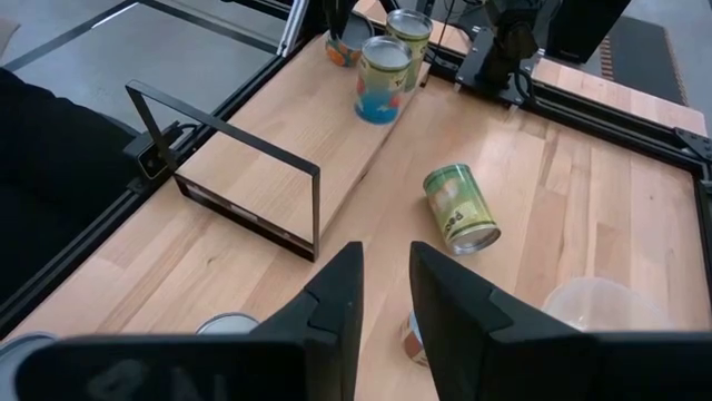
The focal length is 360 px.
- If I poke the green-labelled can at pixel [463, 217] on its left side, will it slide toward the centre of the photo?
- no
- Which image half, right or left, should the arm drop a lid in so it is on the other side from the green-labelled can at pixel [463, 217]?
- left
